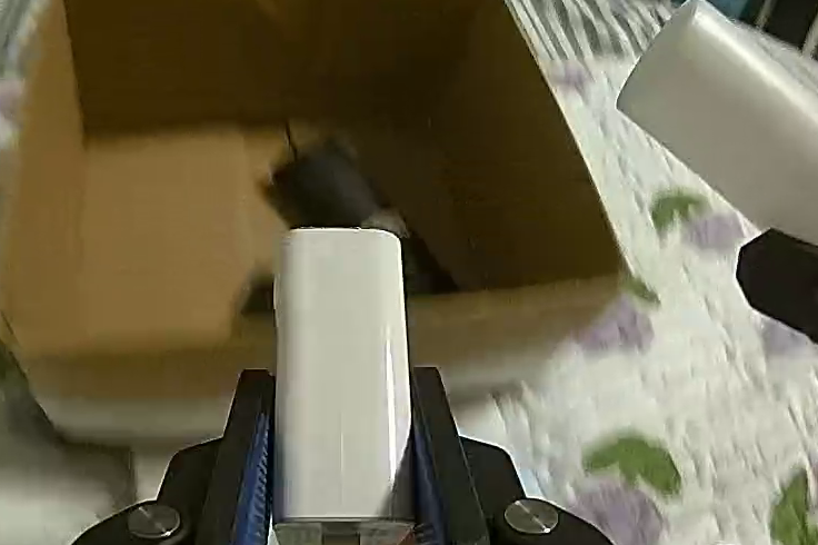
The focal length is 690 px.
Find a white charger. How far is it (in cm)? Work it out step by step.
Position in the image: (339, 280)
Endpoints: (275, 427), (410, 427)
Size in the image = 410 − 275 = 135 px
Actual size ≈ 2.1 cm
Distance from the camera = focal length × actual size ÷ size in the image = 690 × 2.1 ÷ 135 = 10.7 cm
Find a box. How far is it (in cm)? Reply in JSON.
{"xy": [172, 90], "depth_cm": 34.2}
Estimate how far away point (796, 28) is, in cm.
204.0
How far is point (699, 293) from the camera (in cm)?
34.9
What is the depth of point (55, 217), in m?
0.260
